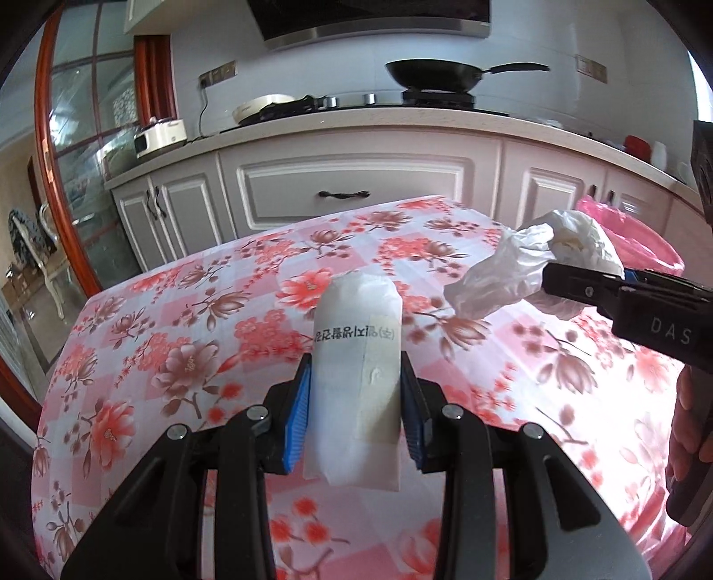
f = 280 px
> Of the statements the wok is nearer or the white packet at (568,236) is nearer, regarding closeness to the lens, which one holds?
The white packet is nearer
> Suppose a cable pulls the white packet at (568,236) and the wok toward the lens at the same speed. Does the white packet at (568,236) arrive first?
Yes
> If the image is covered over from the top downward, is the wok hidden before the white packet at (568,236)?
Yes
